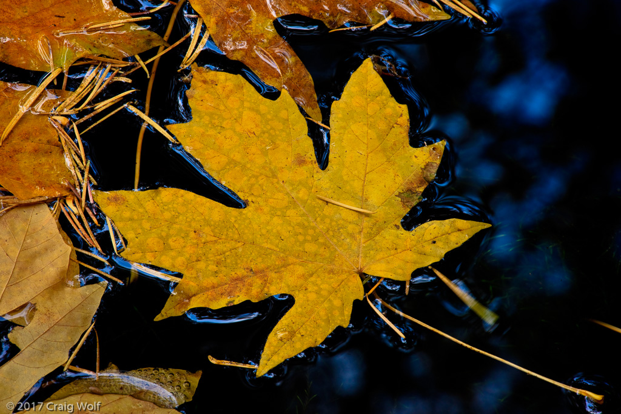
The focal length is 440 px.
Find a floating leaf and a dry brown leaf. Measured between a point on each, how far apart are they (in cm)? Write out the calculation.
Floating leaf: pixel (288, 209), depth: about 22.8 cm
Dry brown leaf: pixel (139, 385), depth: about 25.9 cm
Offset across the image: about 13.5 cm
Depth offset = 25.9 - 22.8 = 3.1 cm
Distance = sqrt(offset across the image^2 + depth offset^2) = sqrt(13.5^2 + 3.1^2) = 13.9 cm
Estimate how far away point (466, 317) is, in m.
0.262
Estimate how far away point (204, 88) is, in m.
0.218
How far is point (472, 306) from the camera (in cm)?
26.3
